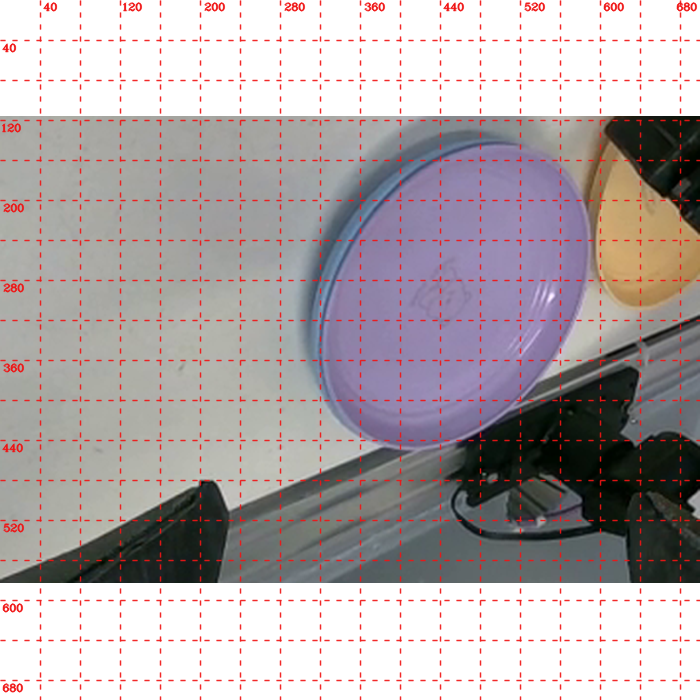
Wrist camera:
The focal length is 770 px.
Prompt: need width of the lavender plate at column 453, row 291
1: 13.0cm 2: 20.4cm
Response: 2

